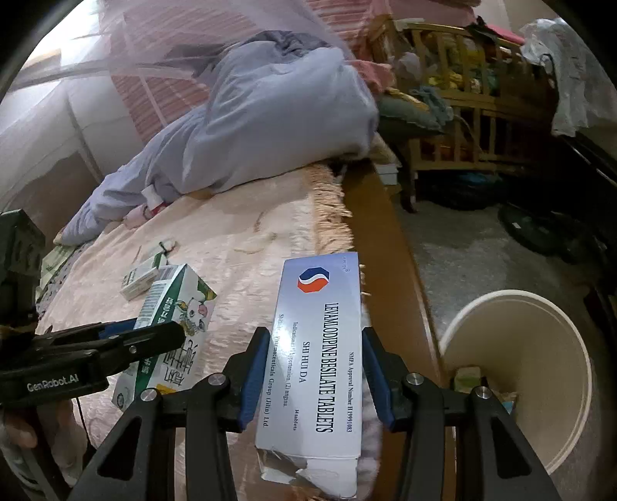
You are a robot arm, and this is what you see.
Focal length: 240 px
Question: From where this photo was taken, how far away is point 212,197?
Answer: 46.3 centimeters

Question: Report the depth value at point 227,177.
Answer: 37.9 centimeters

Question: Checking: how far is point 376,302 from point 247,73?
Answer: 42.1 centimeters

